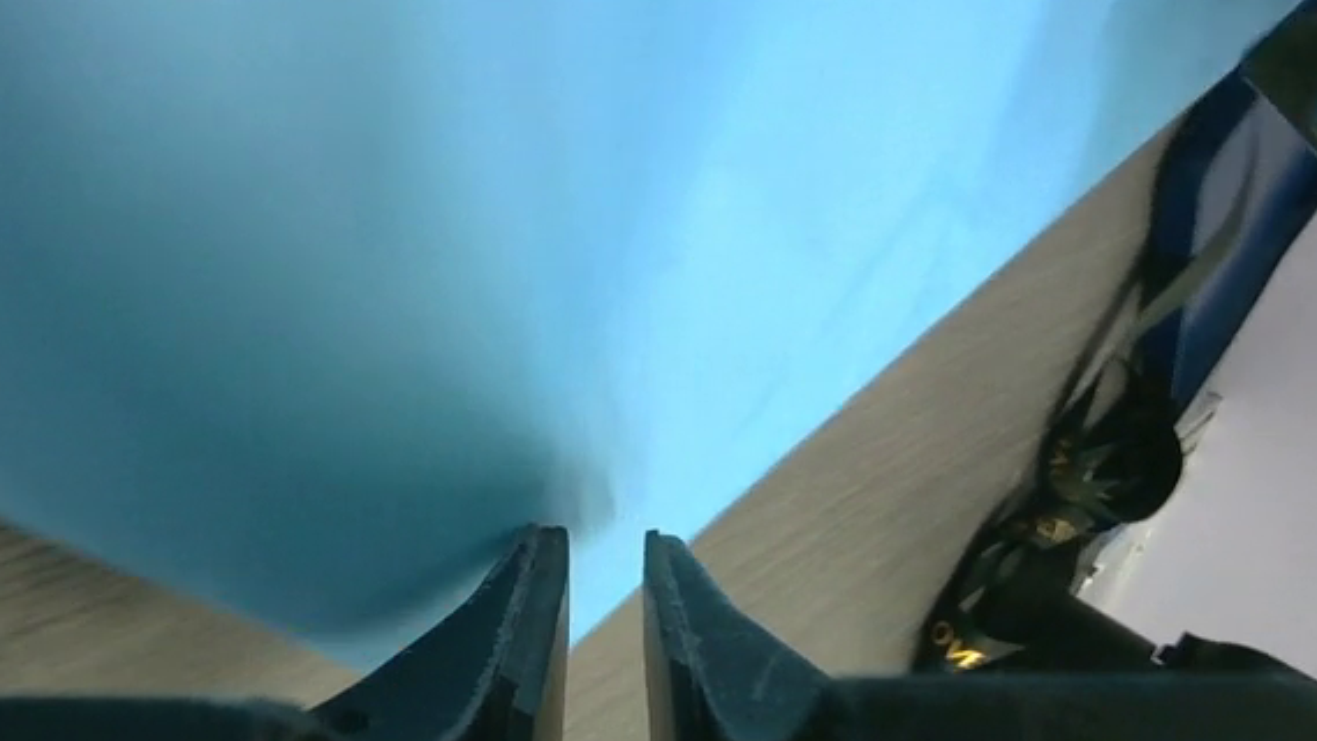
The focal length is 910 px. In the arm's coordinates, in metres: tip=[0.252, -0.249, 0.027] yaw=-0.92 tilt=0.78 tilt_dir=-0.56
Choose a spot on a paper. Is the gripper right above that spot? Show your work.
Paper: at (350, 225)
Going straight down, the gripper lands at: (547, 503)
Error right in the image ≈ -0.028 m
Error up in the image ≈ 0.059 m
Image right, in the arm's axes = (cos(yaw), sin(yaw)) = (cos(-0.92), sin(-0.92)) = (0.606, -0.796)
Image up, in the arm's axes = (-sin(yaw), cos(yaw)) = (0.796, 0.606)
Move = error right × image right + error up × image up = -0.028 × (0.606, -0.796) + 0.059 × (0.796, 0.606) = (0.030, 0.058) m
Target = tip + move = (0.252, -0.249) + (0.030, 0.058) = (0.282, -0.191) m
Length of the move = √(0.030² + 0.058²) = 0.065 m
Lined up (within 0.02 m)? 0.065 ≥ 0.02, so no
